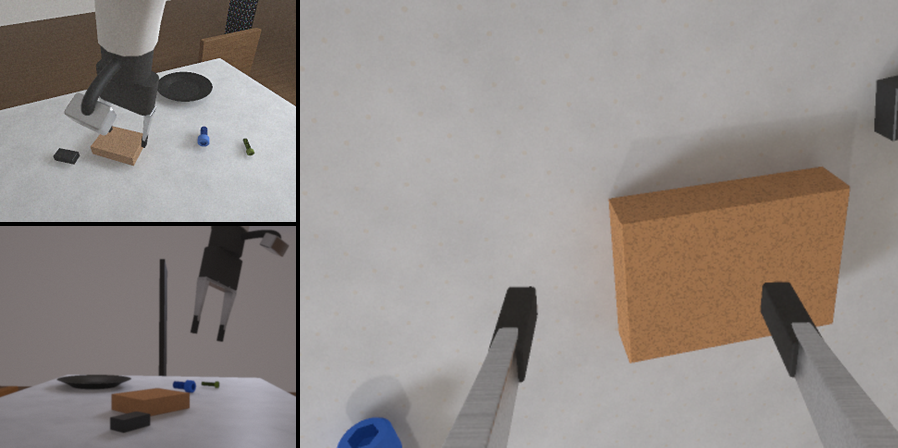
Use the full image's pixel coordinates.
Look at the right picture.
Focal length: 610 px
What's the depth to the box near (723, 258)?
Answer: Around 31.7cm
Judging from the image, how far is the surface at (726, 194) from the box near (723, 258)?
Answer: Around 3.3cm
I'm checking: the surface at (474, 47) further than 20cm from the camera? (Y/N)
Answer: Y
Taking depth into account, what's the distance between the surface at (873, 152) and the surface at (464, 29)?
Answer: Around 23.1cm
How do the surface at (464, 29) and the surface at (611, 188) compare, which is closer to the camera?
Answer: The surface at (464, 29)
